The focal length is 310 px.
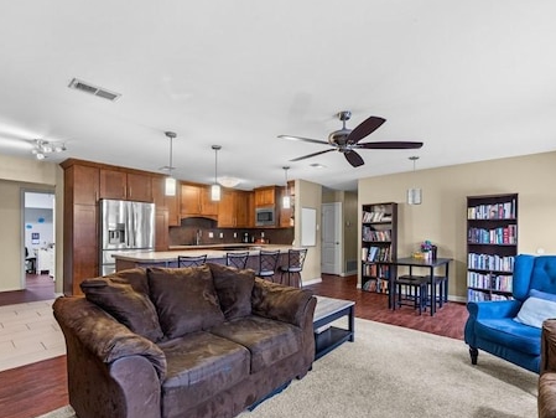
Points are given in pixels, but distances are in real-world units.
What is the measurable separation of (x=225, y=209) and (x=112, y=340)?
21.2 feet

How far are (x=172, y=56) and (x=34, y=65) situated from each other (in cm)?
105

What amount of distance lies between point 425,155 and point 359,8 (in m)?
3.69

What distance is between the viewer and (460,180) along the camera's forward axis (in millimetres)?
5598

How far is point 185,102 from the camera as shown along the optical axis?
293 centimetres

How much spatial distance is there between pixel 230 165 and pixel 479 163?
428 cm

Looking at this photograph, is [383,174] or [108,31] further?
[383,174]

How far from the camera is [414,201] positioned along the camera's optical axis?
5240 millimetres

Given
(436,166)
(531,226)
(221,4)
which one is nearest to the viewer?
(221,4)

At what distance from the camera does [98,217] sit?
5.40 m

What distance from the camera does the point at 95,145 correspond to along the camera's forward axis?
172 inches

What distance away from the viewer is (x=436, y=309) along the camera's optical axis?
4836 millimetres

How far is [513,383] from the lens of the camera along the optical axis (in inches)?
96.1

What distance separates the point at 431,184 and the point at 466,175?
0.57m

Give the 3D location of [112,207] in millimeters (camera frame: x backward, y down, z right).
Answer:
(-5473, -2, -2958)

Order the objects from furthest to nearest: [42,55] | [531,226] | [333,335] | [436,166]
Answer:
[436,166], [531,226], [333,335], [42,55]

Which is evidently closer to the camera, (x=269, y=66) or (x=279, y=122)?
(x=269, y=66)

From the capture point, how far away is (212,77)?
2487 mm

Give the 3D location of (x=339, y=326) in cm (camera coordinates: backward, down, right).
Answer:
(-379, 148, 77)

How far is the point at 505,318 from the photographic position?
111 inches

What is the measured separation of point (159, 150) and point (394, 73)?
339 cm

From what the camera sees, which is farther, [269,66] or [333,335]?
[333,335]

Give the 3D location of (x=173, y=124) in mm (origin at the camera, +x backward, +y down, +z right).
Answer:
(-3518, -926, -1168)
